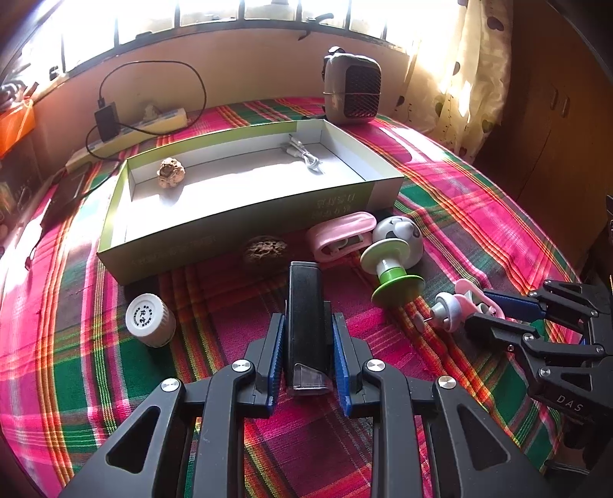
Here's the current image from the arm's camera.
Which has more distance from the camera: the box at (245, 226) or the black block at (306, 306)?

The box.

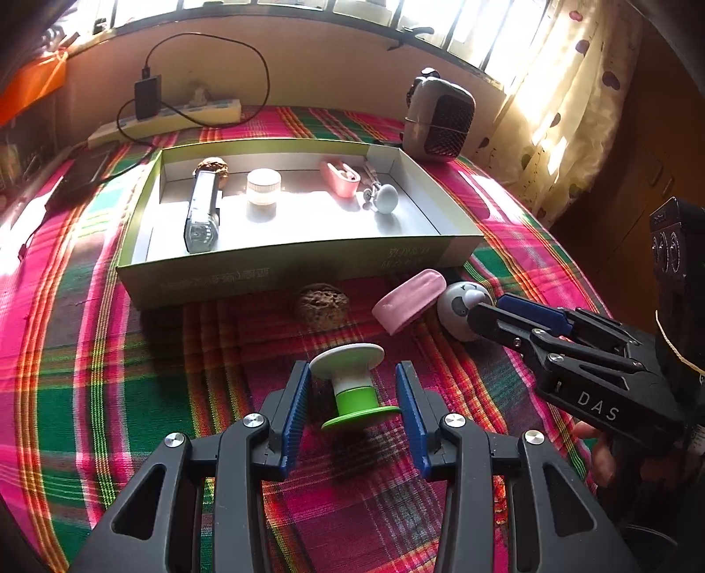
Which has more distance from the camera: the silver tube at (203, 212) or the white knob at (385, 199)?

The white knob.

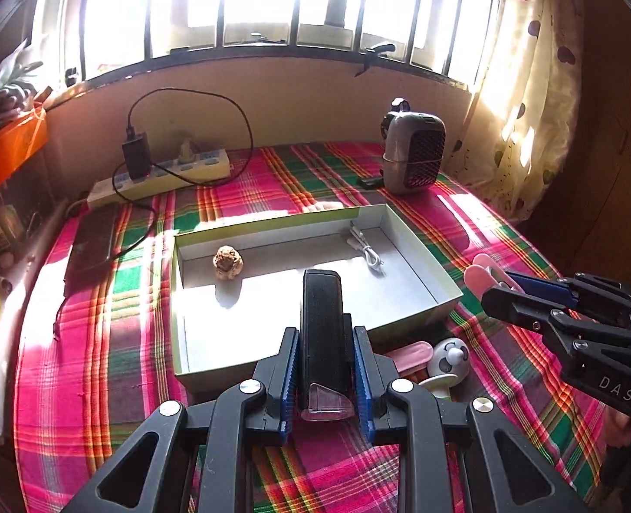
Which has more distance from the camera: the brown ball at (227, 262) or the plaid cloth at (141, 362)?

The brown ball.

